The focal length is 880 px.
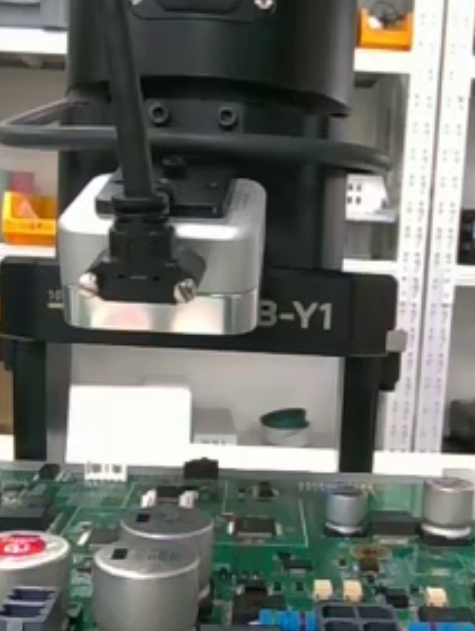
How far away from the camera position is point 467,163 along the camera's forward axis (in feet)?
9.419

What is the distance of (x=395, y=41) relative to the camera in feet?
8.001

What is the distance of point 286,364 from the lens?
9.335ft

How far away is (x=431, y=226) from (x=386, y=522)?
229.5 centimetres

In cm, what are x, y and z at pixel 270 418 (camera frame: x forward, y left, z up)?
(285.2, -11.1, -34.0)

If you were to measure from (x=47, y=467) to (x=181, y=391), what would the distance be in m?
2.341

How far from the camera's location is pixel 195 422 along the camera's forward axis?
2.850 meters

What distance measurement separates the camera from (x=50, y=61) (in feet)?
8.561

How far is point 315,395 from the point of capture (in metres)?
2.857

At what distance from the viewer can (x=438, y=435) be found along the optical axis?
2542mm

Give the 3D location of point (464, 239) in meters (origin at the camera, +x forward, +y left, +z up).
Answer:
(2.498, -0.651, 0.214)

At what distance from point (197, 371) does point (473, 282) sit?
0.928 meters

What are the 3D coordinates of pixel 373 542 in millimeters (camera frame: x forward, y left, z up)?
(218, -35, -58)

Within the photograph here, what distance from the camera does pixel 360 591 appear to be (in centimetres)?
18.7

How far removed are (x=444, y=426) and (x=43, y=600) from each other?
9.202 feet

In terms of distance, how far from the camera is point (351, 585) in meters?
0.190
